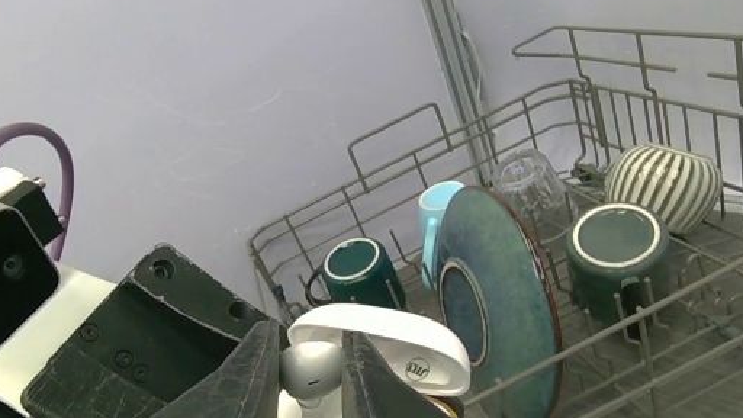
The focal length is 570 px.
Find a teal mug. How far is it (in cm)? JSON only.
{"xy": [357, 272], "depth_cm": 65.1}
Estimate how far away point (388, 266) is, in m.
0.669
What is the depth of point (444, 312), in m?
0.529
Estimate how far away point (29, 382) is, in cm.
17.2
